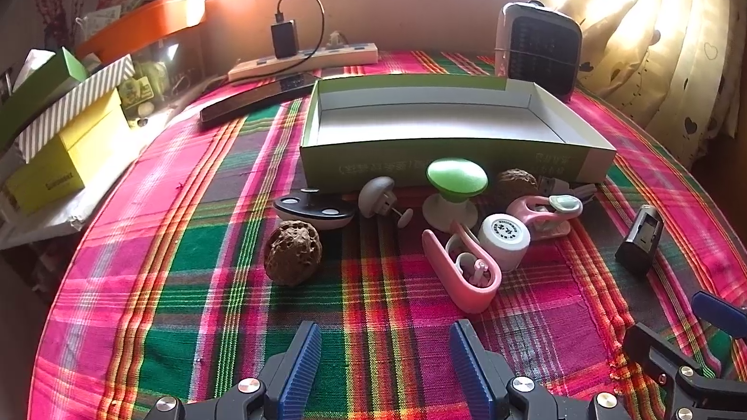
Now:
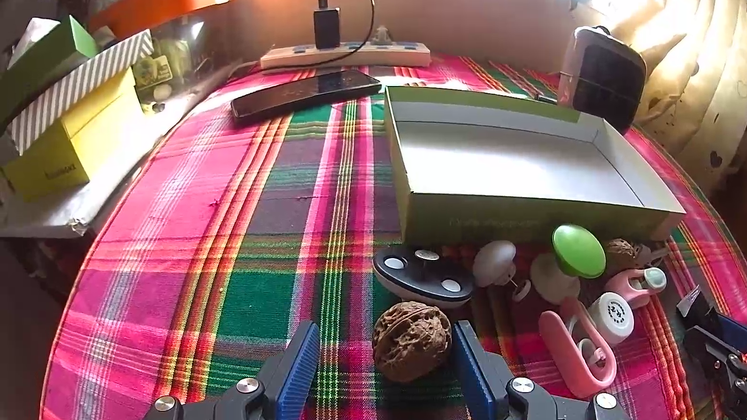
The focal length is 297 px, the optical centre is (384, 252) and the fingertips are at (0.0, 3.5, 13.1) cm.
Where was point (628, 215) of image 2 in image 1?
[537, 151]
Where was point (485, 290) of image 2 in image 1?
[374, 221]
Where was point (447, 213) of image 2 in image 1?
[336, 161]
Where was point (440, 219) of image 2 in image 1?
[331, 167]
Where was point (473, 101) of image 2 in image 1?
[400, 82]
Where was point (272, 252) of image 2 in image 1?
[215, 212]
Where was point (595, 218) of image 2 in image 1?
[492, 155]
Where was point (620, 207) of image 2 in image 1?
[517, 141]
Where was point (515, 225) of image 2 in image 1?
[404, 167]
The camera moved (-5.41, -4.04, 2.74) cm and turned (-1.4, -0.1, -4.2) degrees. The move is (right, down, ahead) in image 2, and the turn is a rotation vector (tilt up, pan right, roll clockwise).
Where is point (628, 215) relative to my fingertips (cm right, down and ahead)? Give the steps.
Match in image 1: (537, 151)
Lens distortion: too large to triangulate
Depth by eye ≈ 14.2 cm
Right of the camera ≈ 15.8 cm
Down from the camera ≈ -2.4 cm
Offset = (right, down, depth) − fingertips = (15.8, -2.4, 14.2) − (0.0, 3.5, 13.1) = (15.8, -5.9, 1.1) cm
Is that point where the fingertips would close? no
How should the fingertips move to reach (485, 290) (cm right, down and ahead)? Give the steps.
Match in image 1: (374, 221)
Lens distortion: small
Without the rotation = (374, 221) rotated by (1.4, 0.1, 4.2) degrees = (377, 213)
Shift in x = 377 − 485 = -108 px
Pixels from centre = 377 − 384 = -7 px
Depth = (focal length × move right − pixels from centre × move ahead) / shift = (297 × (-5.41) − (-7) × 2.74) / (-108) = (-1606.77 − (-19.18)) / (-108) = -1587.59 / (-108) = 14.7 cm
Right of the camera ≈ 5.3 cm
Down from the camera ≈ 2.0 cm
Offset = (right, down, depth) − fingertips = (5.3, 2.0, 14.7) − (0.0, 3.5, 13.1) = (5.3, -1.5, 1.6) cm
Is that point where the fingertips would close? no
